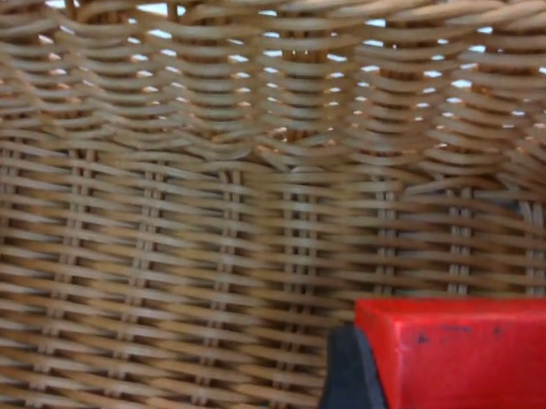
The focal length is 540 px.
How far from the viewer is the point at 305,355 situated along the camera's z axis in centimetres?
15.9

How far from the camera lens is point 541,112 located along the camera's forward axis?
0.14 metres

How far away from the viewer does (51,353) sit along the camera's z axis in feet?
0.54

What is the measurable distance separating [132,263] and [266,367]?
0.172 ft

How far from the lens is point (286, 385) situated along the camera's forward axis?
0.518ft

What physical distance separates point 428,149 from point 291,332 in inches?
2.65

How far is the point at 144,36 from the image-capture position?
0.456 feet

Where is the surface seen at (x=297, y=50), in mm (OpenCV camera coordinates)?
(6, -37, 134)

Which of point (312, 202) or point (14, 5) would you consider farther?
point (312, 202)

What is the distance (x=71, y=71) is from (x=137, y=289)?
6.6 centimetres

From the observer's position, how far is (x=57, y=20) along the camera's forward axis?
0.14m

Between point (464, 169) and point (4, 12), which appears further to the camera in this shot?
point (464, 169)

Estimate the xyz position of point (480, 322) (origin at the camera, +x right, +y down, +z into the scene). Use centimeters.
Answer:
(3.2, 1.8, 8.3)

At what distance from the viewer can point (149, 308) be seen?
16.6 centimetres

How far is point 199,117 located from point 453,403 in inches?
4.32

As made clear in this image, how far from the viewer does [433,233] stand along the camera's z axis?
162 mm

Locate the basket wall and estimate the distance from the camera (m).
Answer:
(211, 168), 0.174 m
